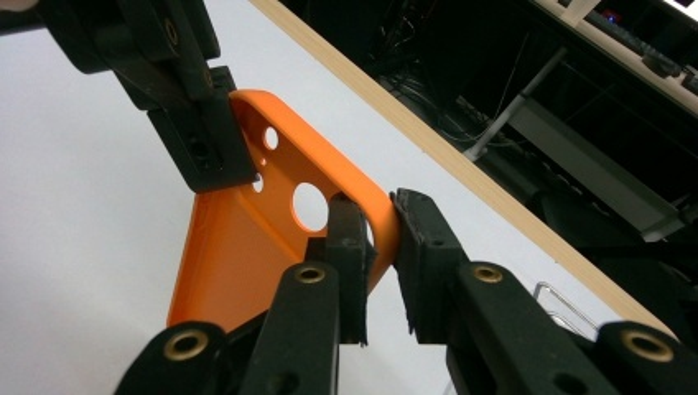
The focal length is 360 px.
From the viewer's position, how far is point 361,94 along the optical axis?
520 millimetres

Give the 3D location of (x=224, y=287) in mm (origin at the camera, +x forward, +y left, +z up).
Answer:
(161, 56, -41)

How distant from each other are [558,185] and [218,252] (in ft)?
7.057

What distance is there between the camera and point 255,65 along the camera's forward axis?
43.2 centimetres

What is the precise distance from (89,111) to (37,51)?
0.271ft

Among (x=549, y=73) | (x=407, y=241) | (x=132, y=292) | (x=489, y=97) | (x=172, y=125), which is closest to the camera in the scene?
(x=407, y=241)

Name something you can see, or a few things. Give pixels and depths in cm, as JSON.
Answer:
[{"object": "orange phone case", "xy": [239, 247], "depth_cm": 14.0}]

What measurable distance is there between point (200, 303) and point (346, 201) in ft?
0.385

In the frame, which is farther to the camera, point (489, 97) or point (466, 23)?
point (489, 97)

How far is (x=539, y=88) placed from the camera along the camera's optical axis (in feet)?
5.040

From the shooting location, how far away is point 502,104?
177.1 cm

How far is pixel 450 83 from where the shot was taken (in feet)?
5.633

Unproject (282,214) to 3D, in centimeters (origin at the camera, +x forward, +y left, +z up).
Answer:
(11.9, 2.2, -0.6)

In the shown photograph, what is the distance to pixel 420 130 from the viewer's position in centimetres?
52.3

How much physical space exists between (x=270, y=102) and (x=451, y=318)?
0.072 meters

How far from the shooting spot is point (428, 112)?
6.116ft

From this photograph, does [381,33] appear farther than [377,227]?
Yes

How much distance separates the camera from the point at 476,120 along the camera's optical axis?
6.590 ft
